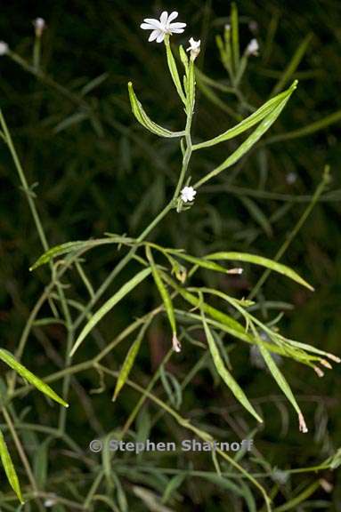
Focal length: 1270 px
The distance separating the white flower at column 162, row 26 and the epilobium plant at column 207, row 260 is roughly 0.062 m.
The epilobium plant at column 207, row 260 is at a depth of 0.278 m.
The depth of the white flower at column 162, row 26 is 0.236 m.
